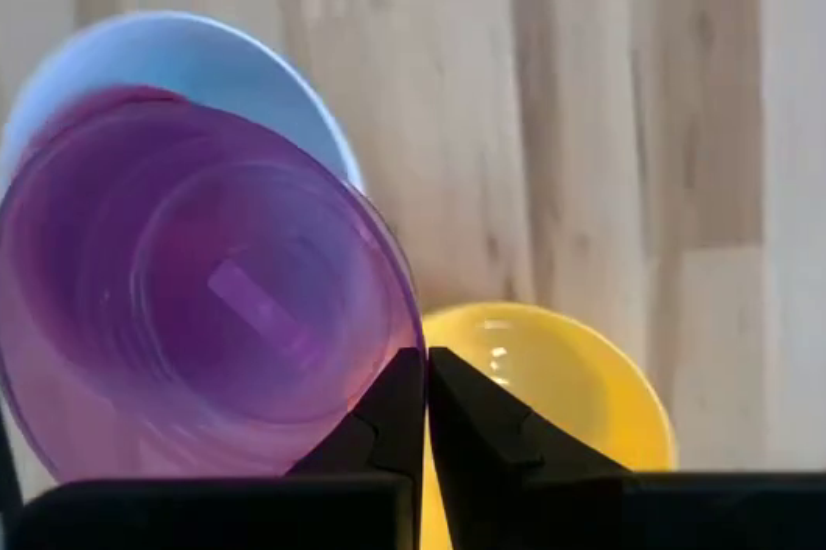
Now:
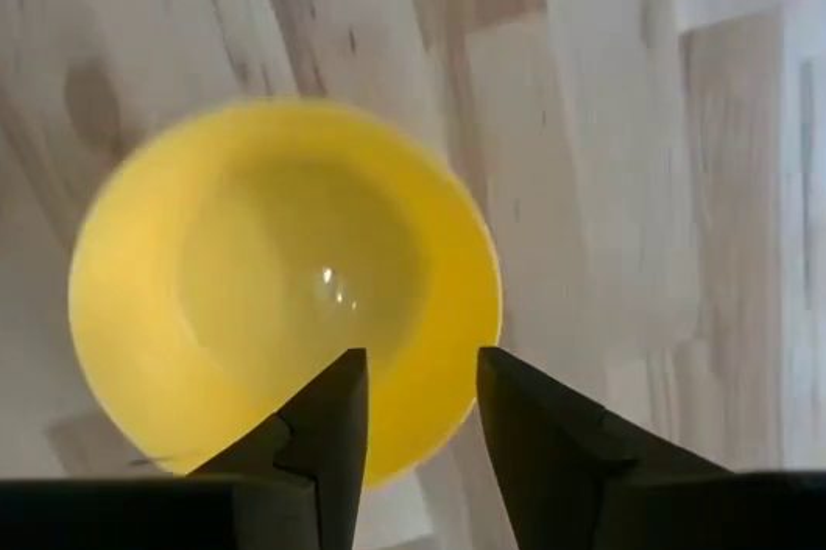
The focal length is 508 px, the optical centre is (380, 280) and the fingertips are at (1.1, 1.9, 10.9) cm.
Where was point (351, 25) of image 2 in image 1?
[584, 230]
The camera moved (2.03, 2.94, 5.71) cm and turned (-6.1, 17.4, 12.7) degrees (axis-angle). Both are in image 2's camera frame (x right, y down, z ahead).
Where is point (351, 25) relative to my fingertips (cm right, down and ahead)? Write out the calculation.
Match in image 1: (584, 230)
Lens distortion: small
Without the rotation = (584, 230) rotated by (6.1, -17.4, -12.7) degrees = (402, 155)
Disparity in y = 155 - 25 = 130 px
Pixels from centre = 155 - 280 = -125 px
Depth = (focal length × move down - pixels from centre × move ahead) / disparity = (508 × 2.94 - (-125) × 5.71) / 130 = (1493.52 - (-713.75)) / 130 = 2207.27 / 130 = 17.0 cm
Right of the camera = (x - centre x) × depth / focal length = (351 - 380) × 17.0 / 508 = -1.0 cm
Down from the camera = (y - centre y) × depth / focal length = (25 - 280) × 17.0 / 508 = -8.5 cm
Offset = (right, down, depth) - fingertips = (-1.0, -8.5, 17.0) - (1.1, 1.9, 10.9) = (-2.1, -10.4, 6.1) cm
Would closing now pinch that exact spot? no
